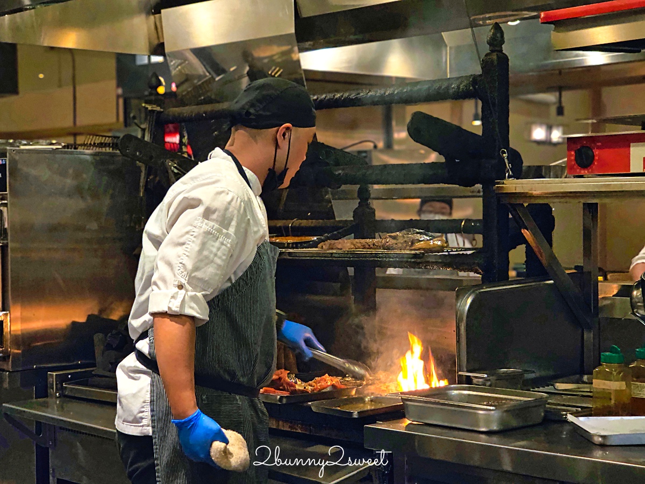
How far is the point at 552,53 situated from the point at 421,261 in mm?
1523

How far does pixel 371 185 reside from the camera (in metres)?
3.11

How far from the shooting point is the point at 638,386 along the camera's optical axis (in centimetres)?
208

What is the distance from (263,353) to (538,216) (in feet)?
3.69

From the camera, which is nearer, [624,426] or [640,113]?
[624,426]

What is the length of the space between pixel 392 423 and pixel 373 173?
1.04 meters

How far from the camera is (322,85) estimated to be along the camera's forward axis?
429 cm

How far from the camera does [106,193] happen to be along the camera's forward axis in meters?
3.66

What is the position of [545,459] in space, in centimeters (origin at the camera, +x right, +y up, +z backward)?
(52, -50, -179)

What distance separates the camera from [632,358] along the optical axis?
2.67m

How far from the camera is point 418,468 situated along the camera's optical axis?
2047 millimetres

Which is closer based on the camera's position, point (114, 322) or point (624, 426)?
point (624, 426)

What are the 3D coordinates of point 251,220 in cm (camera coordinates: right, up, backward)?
(-18, 5, -196)

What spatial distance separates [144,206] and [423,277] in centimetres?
138

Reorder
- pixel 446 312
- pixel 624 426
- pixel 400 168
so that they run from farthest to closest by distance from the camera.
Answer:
pixel 446 312
pixel 400 168
pixel 624 426

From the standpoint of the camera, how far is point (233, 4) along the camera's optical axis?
3.36 metres

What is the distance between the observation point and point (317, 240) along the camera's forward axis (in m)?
2.98

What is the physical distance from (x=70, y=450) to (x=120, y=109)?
3.37 m

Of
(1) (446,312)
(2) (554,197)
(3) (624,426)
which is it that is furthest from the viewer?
(1) (446,312)

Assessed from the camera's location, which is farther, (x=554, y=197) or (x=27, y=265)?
(x=27, y=265)

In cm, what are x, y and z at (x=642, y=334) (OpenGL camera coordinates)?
(110, -32, -267)

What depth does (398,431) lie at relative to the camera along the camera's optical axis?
203 centimetres

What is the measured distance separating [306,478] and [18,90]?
444cm
